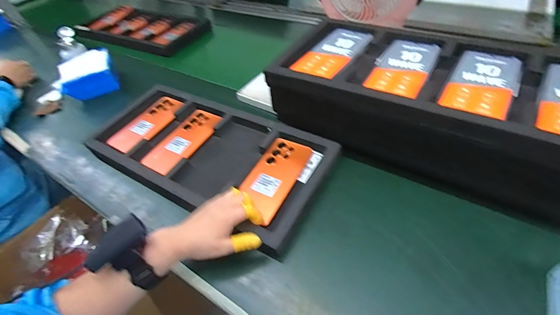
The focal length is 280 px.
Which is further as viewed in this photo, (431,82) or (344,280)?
(431,82)

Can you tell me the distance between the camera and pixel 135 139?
586 millimetres

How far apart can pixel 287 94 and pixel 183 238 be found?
277mm

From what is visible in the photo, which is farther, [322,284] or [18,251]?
[18,251]

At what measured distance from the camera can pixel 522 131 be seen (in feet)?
1.035

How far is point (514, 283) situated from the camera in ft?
1.104

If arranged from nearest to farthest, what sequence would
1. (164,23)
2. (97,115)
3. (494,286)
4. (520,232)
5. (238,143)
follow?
1. (494,286)
2. (520,232)
3. (238,143)
4. (97,115)
5. (164,23)

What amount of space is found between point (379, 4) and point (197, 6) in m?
0.895

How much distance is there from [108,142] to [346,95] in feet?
1.605

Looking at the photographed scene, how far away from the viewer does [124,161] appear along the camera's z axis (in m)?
0.536

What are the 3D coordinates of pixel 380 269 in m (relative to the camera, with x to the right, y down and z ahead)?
(0.136, 0.153, 0.387)

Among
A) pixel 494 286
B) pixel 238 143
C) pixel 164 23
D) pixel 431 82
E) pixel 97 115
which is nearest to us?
pixel 494 286

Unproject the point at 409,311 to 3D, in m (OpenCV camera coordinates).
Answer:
(0.158, 0.188, 0.347)

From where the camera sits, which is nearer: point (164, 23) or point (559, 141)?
point (559, 141)

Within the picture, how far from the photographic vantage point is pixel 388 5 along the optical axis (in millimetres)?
760

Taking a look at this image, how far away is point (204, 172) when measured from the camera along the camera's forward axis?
0.512 meters

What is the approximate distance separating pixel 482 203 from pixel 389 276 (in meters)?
0.184

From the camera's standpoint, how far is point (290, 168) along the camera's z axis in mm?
495

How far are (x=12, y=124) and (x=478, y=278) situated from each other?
101.2 centimetres

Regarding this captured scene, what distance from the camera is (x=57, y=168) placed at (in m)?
0.582

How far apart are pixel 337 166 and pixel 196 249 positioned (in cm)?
26.2

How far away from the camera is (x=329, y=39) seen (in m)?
0.533

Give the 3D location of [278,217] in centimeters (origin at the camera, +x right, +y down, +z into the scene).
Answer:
(-0.3, 9.0, 43.1)
